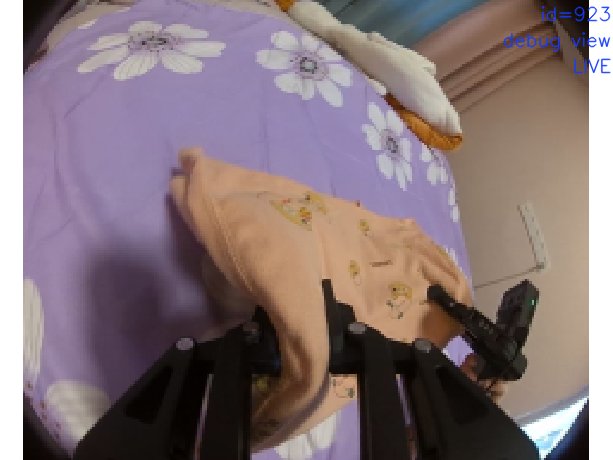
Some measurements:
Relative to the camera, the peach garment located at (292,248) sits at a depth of 9.8cm.
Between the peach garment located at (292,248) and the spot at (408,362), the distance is 6.9cm.
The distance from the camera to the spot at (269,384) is 7.2cm.
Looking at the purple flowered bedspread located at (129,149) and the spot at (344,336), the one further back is the purple flowered bedspread located at (129,149).
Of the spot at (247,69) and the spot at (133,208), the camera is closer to the spot at (133,208).
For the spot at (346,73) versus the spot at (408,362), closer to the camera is the spot at (408,362).
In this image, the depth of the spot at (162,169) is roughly 15.2cm.
